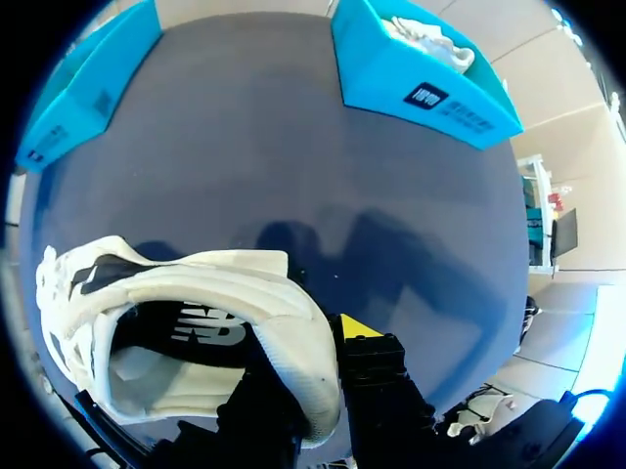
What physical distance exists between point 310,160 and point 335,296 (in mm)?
170

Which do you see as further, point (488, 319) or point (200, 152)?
point (488, 319)

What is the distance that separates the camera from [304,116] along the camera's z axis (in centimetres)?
24.2

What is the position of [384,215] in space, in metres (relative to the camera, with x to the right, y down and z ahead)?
(0.078, -0.033, 0.268)

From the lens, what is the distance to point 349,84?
0.755 feet

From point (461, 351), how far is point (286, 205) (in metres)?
0.430

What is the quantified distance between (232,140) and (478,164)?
0.484m

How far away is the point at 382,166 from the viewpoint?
0.890ft

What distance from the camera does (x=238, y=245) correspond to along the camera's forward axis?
0.215 metres

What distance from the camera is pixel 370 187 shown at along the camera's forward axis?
26.4 cm

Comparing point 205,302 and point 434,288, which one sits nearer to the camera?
point 205,302

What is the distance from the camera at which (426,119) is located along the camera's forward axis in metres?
0.280

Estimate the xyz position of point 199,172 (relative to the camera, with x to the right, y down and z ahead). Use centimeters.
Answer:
(-15.3, -8.1, 20.3)

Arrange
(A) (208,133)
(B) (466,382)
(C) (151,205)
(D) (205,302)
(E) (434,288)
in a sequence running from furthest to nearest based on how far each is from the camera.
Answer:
(B) (466,382) > (E) (434,288) > (A) (208,133) > (C) (151,205) > (D) (205,302)

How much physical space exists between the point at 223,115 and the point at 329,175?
6.56 inches

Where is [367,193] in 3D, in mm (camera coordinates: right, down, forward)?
(53, -61, 262)

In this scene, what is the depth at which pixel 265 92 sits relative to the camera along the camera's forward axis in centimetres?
22.7

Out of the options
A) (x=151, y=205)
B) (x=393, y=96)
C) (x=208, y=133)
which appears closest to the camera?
(x=151, y=205)

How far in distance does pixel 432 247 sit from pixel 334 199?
17.3cm

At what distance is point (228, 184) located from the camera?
213mm

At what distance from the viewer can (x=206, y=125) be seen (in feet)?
0.671

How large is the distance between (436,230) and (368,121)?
19.9 cm

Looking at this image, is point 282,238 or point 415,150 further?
point 415,150
